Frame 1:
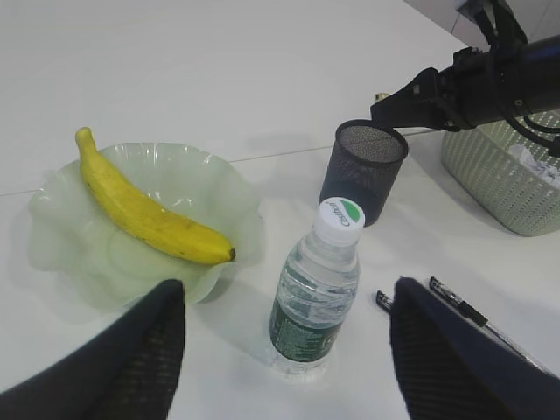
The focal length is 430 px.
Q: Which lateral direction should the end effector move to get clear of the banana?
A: right
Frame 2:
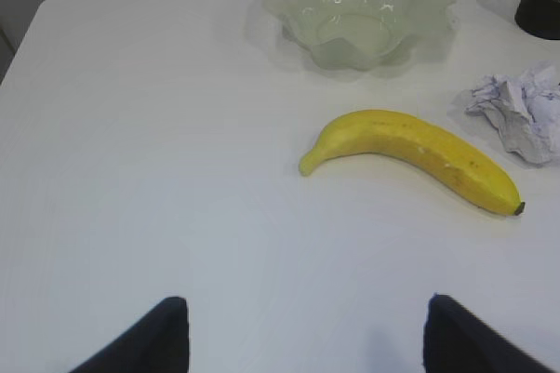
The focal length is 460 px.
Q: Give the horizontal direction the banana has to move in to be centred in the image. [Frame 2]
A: left
